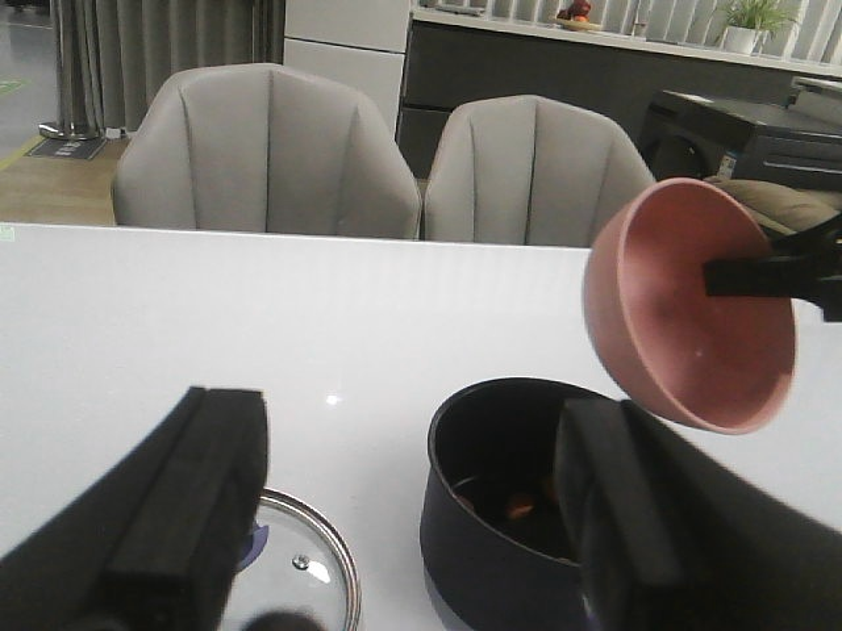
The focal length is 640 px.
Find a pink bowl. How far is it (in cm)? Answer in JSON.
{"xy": [703, 360], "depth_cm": 37.6}
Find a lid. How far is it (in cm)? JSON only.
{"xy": [296, 565], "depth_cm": 40.7}
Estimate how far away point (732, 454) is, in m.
0.57
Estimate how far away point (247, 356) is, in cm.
61.0
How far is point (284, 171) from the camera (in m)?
1.14
